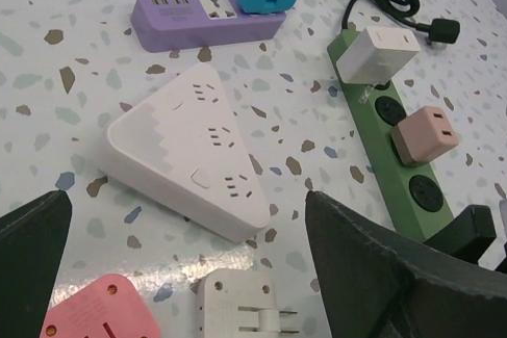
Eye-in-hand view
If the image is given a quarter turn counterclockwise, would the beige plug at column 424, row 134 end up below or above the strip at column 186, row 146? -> above
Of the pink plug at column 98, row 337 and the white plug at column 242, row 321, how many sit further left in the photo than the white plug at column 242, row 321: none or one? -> one
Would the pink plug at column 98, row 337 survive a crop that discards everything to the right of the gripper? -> yes
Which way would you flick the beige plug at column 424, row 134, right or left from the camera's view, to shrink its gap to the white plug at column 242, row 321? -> left
